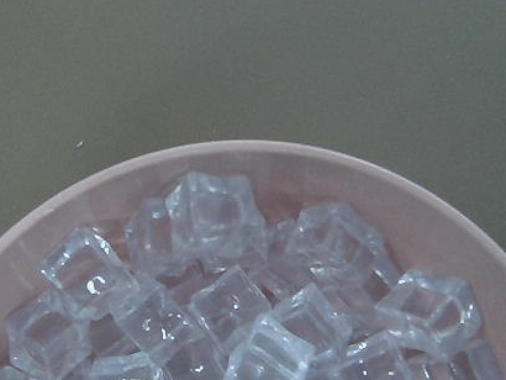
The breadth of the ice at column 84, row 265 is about 2 centimetres.
